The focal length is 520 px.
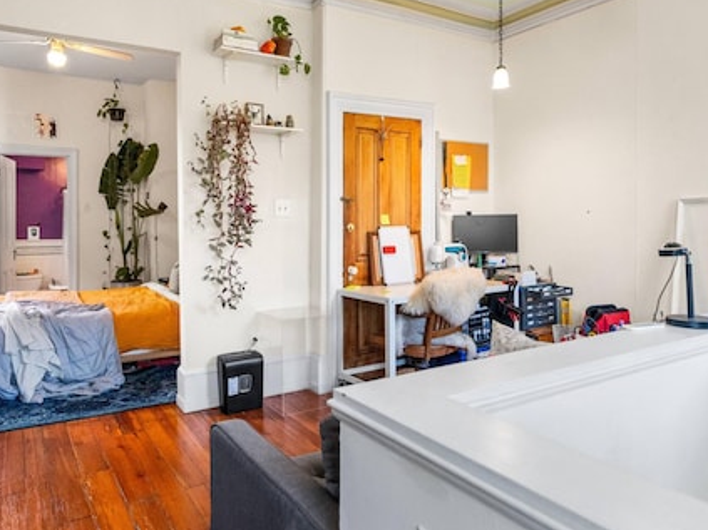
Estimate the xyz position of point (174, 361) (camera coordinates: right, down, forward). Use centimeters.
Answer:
(-153, 82, 437)

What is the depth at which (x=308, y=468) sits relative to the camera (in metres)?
1.55

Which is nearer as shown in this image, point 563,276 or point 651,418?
point 651,418

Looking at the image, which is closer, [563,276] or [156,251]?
[563,276]

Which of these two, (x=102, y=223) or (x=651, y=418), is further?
(x=102, y=223)

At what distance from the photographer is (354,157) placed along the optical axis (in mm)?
3780

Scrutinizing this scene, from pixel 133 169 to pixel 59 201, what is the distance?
112 cm

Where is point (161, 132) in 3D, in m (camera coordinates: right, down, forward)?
(-2.37, -1.62, 6.14)

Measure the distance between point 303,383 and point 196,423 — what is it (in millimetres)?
890

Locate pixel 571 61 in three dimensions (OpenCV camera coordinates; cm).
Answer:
(163, -155, 401)

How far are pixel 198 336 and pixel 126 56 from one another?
2.76 m

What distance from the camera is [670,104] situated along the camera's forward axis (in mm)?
3497

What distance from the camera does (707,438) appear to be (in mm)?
1629

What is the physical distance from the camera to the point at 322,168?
3.63m

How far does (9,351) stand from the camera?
11.1ft

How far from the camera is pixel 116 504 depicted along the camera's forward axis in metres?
2.28

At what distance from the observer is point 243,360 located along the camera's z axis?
3329 millimetres

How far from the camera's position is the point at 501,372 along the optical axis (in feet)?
3.95

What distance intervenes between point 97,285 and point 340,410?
5981 millimetres

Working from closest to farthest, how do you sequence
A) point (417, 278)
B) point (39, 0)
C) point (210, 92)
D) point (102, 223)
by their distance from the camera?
1. point (39, 0)
2. point (210, 92)
3. point (417, 278)
4. point (102, 223)

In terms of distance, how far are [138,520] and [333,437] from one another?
1392 mm

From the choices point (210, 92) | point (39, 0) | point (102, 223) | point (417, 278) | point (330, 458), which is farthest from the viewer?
point (102, 223)

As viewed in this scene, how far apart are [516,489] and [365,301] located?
10.3 feet
